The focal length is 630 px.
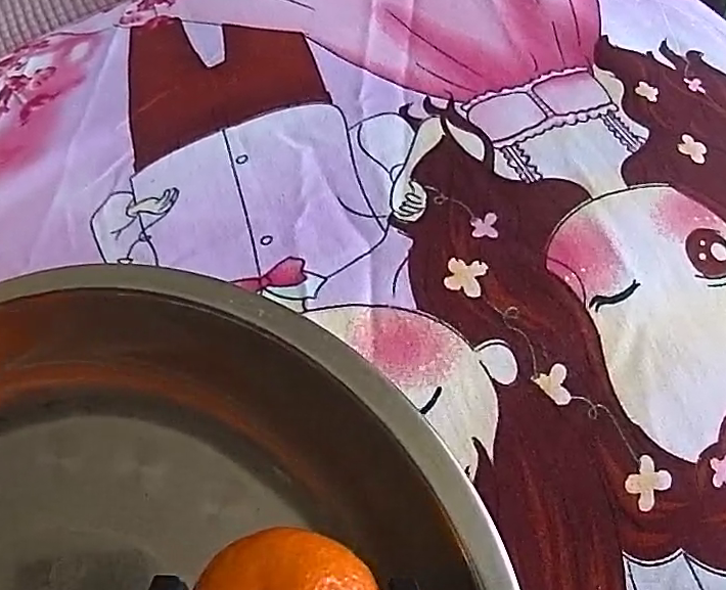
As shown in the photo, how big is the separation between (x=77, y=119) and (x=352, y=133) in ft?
0.408

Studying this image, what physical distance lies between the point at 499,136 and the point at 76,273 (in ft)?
0.487

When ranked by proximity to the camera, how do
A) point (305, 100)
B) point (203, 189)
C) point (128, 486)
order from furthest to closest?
point (305, 100) → point (203, 189) → point (128, 486)

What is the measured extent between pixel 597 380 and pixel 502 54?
148mm

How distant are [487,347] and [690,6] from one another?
24.4 centimetres

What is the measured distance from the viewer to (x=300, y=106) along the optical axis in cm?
23.9

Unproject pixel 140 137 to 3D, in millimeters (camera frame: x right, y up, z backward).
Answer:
(-87, 67, -238)

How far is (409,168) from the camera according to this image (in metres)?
0.213

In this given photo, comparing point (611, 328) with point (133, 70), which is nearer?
point (611, 328)

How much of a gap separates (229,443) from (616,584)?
0.108 metres

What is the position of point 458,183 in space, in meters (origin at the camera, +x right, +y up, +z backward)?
(0.032, 0.038, -0.207)

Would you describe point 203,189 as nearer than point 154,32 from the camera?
Yes

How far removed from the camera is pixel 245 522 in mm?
152

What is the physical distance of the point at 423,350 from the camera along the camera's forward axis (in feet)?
0.563

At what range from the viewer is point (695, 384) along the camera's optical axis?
0.161 metres

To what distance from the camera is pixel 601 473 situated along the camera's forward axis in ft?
0.494

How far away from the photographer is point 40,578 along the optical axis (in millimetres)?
147

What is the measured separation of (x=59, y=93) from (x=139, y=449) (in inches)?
7.65

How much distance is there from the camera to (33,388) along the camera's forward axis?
0.169 m

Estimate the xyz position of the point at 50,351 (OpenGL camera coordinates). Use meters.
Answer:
(-0.090, -0.014, -0.166)

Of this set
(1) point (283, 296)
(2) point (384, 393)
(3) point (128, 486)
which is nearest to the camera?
(2) point (384, 393)

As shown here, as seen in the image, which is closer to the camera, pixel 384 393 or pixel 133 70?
pixel 384 393

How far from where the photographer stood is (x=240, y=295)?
0.500 ft
